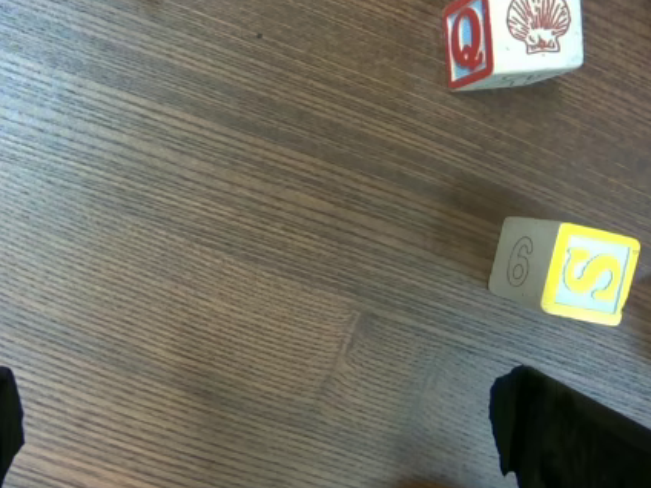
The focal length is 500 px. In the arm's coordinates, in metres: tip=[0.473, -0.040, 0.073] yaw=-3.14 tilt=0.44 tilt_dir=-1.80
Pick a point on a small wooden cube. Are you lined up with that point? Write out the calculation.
Small wooden cube: pixel (565, 263)
Going straight down, the gripper lands at: (237, 304)
Offset right in the picture ≈ 0.102 m
Offset up in the picture ≈ 0.019 m
Picture right, in the arm's axes = (cos(yaw), sin(yaw)) = (cos(-3.14), sin(-3.14)) = (-1.000, -0.002)
Picture up, in the arm's axes = (-sin(yaw), cos(yaw)) = (0.002, -1.000)
Move = offset right · picture right + offset up · picture up = 0.102 · (-1.000, -0.002) + 0.019 · (0.002, -1.000) = (-0.102, -0.019) m
Target = tip + move = (0.473, -0.040) + (-0.102, -0.019) = (0.371, -0.059) m
Length of the move = √((-0.102)² + (-0.019)²) = 0.104 m
Lined up (within 0.02 m)? 0.104 ≥ 0.02, so no
